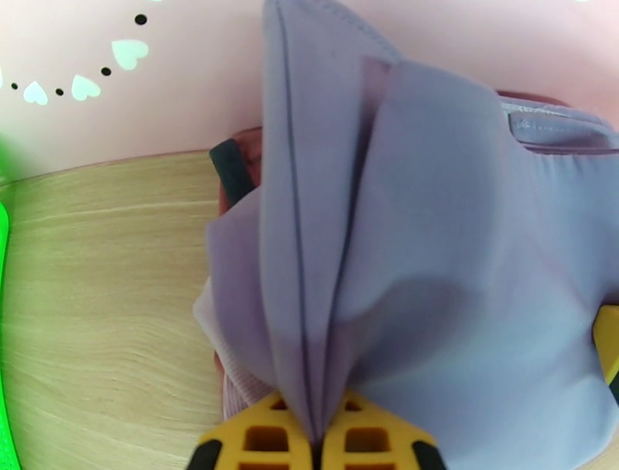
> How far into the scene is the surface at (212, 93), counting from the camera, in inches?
6.5 inches
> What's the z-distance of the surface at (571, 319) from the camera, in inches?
5.0 inches
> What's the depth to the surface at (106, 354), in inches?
6.5 inches
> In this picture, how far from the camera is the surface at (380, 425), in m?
0.068 metres
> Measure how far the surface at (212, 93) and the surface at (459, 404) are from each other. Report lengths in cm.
20.0 centimetres
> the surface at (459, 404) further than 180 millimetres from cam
no
